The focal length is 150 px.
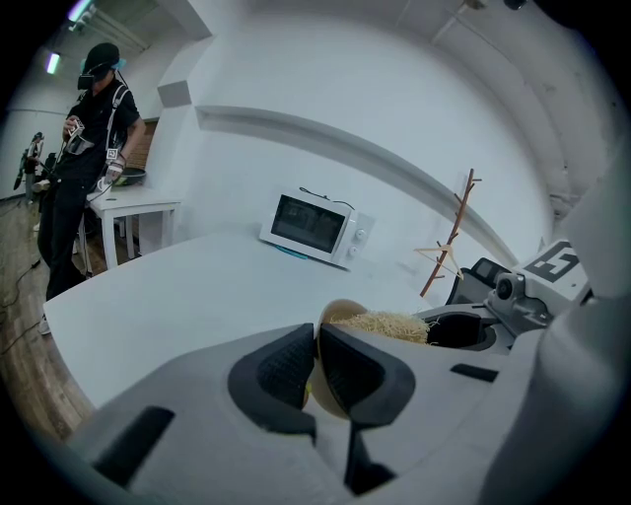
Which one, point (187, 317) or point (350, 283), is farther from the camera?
point (350, 283)

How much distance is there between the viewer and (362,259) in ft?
3.041

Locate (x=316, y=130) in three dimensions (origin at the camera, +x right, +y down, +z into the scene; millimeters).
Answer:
(6, -820, 847)

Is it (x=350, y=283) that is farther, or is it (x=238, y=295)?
(x=350, y=283)

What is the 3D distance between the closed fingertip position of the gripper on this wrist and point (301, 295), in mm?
266

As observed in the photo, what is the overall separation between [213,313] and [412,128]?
1350mm

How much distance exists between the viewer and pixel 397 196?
0.994 m

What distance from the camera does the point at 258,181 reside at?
3.188 feet

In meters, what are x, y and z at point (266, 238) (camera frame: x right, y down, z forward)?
(-0.203, -0.054, 0.593)

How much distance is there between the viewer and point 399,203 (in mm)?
1007

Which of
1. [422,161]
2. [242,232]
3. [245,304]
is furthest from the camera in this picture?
[422,161]

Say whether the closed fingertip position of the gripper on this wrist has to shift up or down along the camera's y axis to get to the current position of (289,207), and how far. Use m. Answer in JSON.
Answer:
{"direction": "up", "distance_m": 0.224}

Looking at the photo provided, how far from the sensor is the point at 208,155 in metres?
0.902

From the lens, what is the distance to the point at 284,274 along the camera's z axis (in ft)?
1.425

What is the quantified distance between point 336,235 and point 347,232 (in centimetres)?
4.5

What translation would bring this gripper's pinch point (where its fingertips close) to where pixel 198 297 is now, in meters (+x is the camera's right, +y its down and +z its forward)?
(-0.223, 0.031, 0.116)

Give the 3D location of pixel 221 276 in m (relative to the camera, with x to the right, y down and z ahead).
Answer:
(-0.220, 0.059, 0.310)

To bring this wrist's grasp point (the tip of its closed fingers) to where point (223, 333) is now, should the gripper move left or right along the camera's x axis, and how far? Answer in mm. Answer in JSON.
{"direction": "left", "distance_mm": 148}

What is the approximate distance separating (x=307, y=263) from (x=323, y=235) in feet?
0.433

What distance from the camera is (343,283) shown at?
0.517 metres

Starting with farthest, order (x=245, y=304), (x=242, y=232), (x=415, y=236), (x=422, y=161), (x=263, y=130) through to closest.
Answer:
(x=415, y=236)
(x=263, y=130)
(x=422, y=161)
(x=242, y=232)
(x=245, y=304)

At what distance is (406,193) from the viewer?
985 millimetres

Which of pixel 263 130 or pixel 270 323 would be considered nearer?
pixel 270 323

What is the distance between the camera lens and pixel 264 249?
0.556m

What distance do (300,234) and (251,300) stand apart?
0.358m

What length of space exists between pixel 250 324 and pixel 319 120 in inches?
41.75

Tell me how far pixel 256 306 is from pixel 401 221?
1.146 meters
